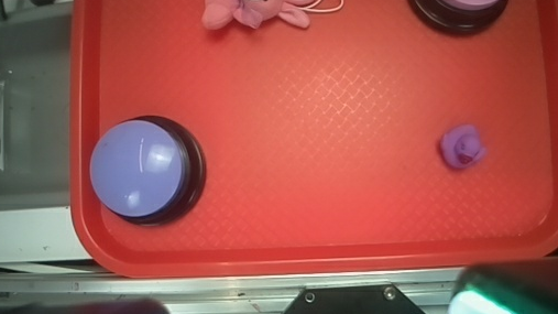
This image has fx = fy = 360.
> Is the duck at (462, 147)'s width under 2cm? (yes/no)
No
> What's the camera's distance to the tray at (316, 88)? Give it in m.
Approximately 0.321m
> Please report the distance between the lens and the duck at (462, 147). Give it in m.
Approximately 0.302m
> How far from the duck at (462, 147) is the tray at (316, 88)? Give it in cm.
Approximately 13.5cm
